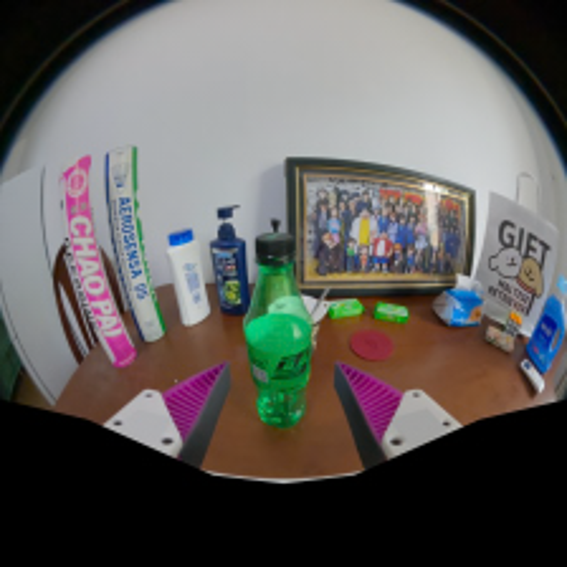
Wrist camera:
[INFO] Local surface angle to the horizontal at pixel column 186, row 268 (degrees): 89 degrees
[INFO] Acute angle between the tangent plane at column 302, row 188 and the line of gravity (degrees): 7 degrees
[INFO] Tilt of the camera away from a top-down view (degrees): 64 degrees
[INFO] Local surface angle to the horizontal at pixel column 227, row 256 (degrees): 84 degrees
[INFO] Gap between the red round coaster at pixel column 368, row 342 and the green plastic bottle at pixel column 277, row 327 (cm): 17 centimetres
